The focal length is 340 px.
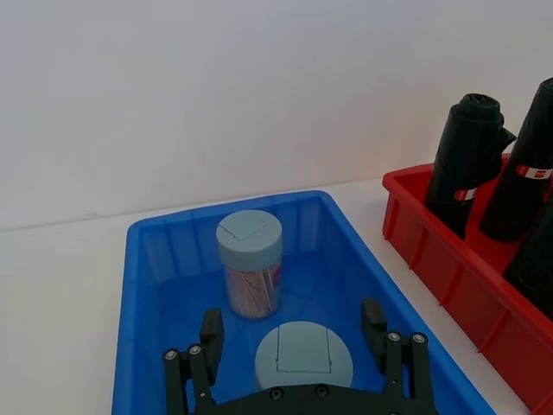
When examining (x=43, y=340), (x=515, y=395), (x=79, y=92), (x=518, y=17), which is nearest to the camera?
(x=515, y=395)

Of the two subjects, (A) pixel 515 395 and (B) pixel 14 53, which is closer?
(A) pixel 515 395

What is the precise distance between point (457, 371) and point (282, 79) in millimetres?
299

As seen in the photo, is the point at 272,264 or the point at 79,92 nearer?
the point at 272,264

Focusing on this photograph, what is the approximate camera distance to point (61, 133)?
1.076 ft

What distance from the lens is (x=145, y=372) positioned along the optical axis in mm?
199

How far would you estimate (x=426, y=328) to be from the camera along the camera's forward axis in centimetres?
19.7

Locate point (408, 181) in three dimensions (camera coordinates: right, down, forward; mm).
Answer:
(136, -22, 354)

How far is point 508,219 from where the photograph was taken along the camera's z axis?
33.8 cm

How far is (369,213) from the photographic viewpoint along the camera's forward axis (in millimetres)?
410

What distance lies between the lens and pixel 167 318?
10.93 inches

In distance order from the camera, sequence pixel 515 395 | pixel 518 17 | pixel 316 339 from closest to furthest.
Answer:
pixel 316 339 < pixel 515 395 < pixel 518 17

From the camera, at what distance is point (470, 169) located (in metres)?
0.261

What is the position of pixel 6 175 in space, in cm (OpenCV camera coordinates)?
(-27.0, -2.7, 33.5)

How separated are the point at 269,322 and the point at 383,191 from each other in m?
0.253

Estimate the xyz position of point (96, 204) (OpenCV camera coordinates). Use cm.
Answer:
(-20.2, 0.2, 37.8)

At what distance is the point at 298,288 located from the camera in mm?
310

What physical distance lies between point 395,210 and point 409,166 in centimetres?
16.4

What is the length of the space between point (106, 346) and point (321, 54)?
1.109 feet

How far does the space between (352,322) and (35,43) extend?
351 mm

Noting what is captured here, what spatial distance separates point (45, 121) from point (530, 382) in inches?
17.44

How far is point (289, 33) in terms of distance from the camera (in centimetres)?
33.7

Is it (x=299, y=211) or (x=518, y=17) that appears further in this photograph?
(x=518, y=17)
